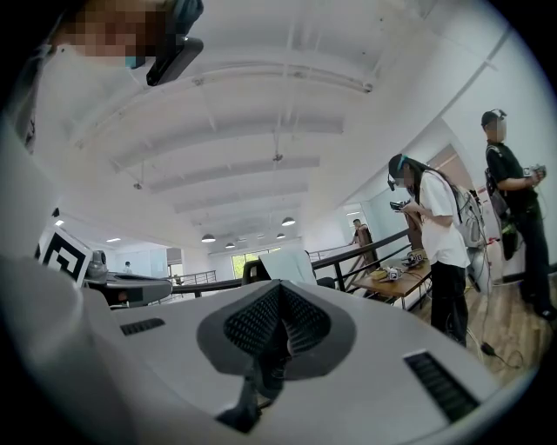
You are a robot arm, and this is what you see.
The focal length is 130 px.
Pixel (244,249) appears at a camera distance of 7.52m.
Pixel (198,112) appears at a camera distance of 1.86m.
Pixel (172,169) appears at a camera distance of 3.01m.
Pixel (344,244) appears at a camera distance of 4.41m.
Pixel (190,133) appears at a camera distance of 2.21m.
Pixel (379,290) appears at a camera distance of 0.81m.
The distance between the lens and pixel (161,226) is 4.76m.
